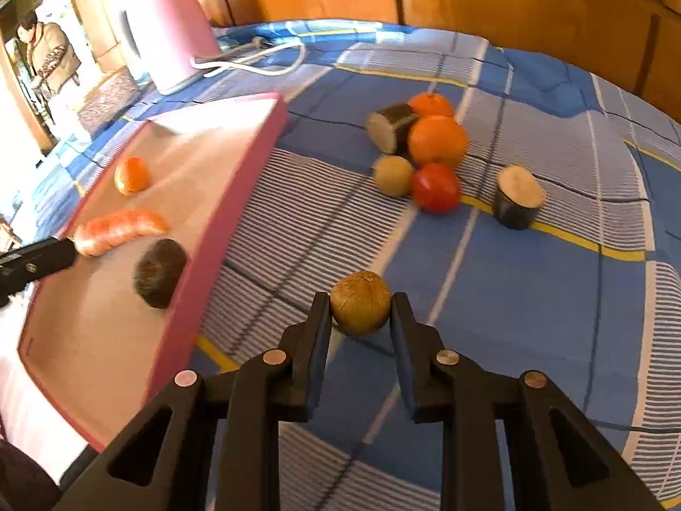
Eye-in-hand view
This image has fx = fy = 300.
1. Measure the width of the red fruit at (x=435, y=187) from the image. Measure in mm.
About 29 mm, judging by the image.
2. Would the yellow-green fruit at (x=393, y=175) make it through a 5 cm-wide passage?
yes
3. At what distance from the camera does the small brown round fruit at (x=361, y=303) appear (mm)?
Maybe 111 mm.
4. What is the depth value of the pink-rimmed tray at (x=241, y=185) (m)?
Somewhere near 0.188 m.
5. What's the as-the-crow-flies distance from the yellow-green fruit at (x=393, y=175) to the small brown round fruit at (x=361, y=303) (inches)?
It's about 3.8 in.
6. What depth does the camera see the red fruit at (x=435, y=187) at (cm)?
The red fruit at (x=435, y=187) sits about 16.9 cm away.
